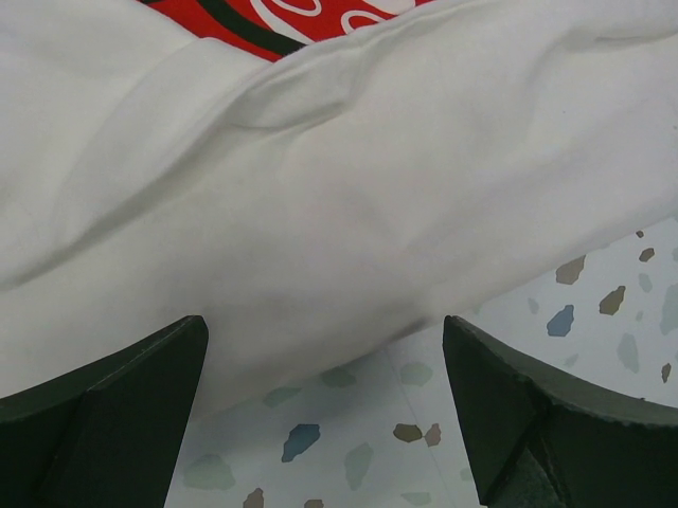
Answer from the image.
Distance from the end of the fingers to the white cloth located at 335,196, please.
Roughly 5.3 cm.
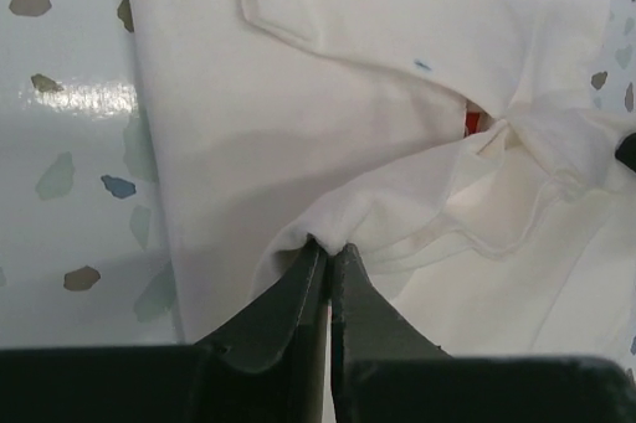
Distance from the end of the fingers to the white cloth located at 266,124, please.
Roughly 6.2 cm.
